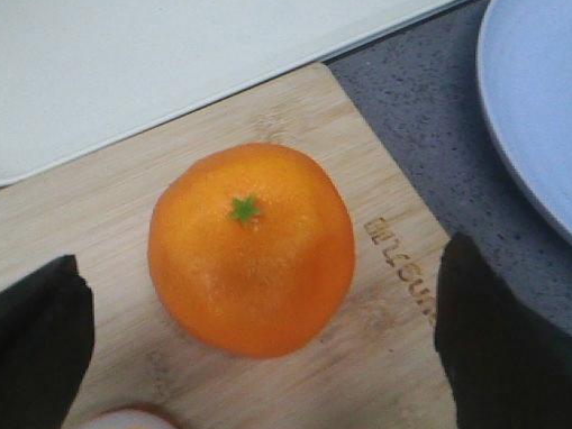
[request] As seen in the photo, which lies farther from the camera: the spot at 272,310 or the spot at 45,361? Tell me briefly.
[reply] The spot at 272,310 sits farther back.
